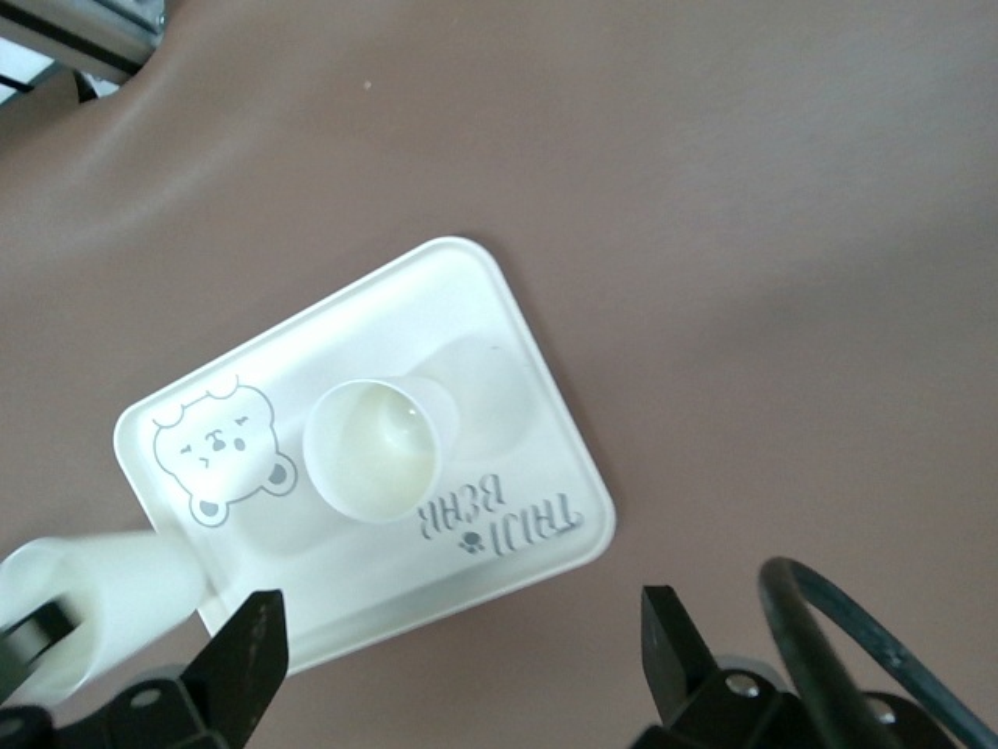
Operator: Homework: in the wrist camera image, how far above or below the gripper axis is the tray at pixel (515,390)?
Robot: Up 1.0 in
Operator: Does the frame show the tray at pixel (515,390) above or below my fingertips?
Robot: Above
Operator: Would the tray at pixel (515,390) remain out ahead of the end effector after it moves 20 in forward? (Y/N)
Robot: N
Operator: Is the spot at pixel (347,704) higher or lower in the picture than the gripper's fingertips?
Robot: Lower
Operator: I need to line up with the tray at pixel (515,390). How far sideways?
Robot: Right 0.8 in
